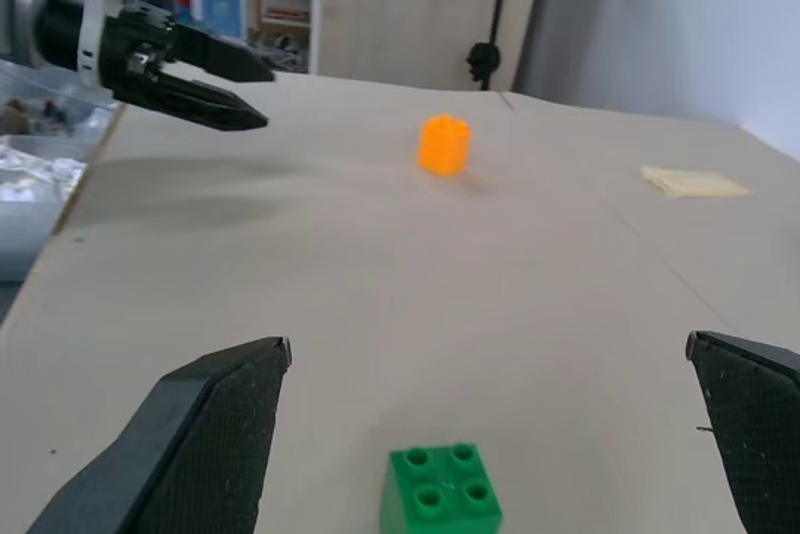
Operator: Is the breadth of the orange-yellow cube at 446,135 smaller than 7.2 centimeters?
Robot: yes
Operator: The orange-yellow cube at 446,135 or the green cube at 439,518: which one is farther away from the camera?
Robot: the orange-yellow cube
